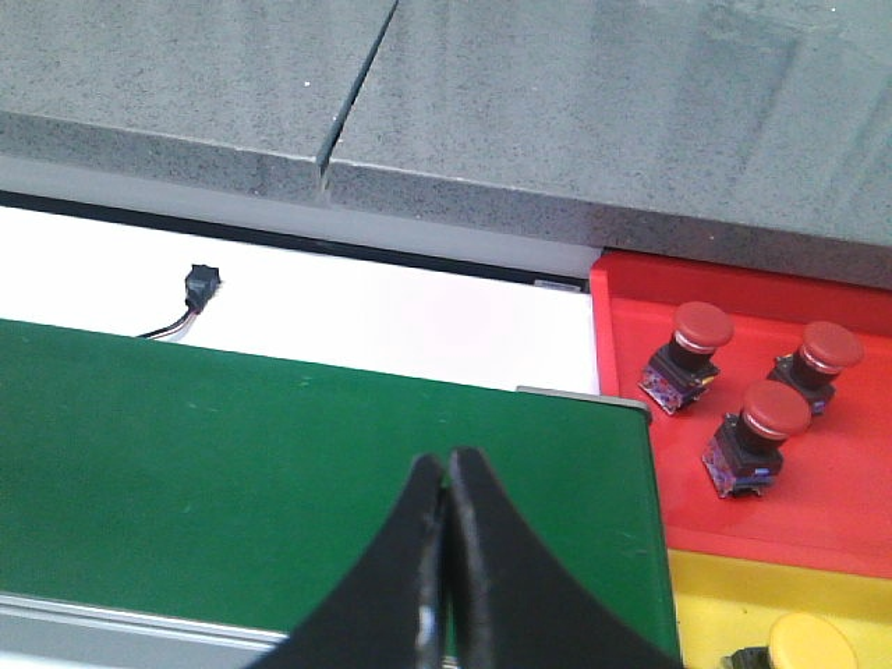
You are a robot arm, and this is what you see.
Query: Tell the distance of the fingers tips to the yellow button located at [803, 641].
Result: approximately 26.1 cm
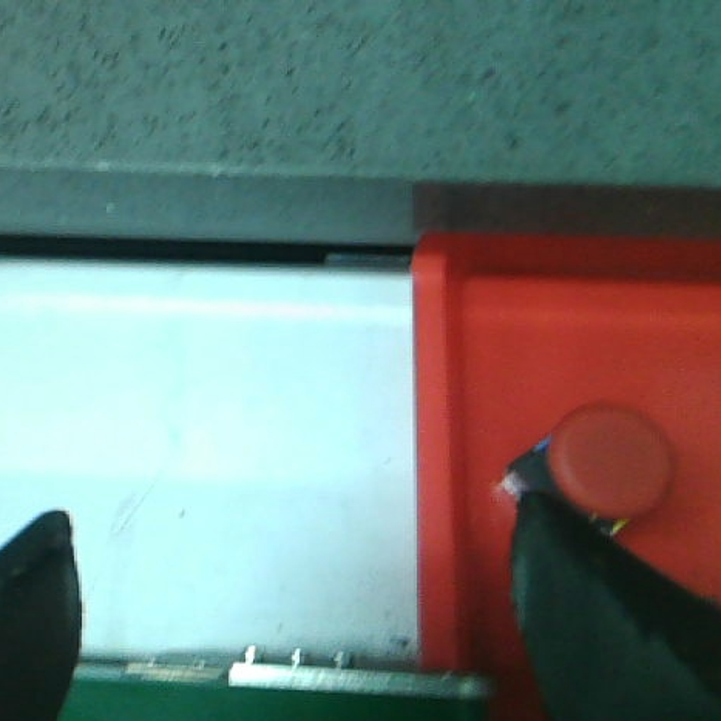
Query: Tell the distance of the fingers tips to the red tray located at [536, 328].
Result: approximately 24.6 cm
